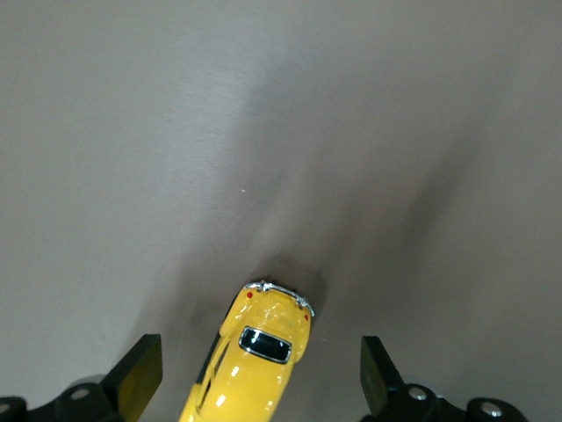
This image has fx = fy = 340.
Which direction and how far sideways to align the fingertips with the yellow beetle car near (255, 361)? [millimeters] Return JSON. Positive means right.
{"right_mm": -4}

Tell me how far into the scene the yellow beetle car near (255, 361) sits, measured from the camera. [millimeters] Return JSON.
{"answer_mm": 168}

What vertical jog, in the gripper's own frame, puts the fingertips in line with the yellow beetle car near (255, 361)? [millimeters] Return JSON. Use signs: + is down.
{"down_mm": 11}

